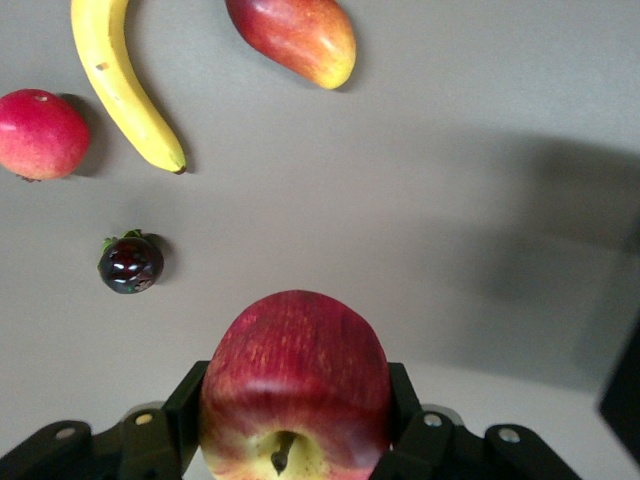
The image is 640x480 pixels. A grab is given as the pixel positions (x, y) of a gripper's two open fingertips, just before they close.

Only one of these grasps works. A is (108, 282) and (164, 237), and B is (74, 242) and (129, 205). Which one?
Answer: A

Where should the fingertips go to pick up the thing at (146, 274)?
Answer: [[110, 232], [162, 289]]

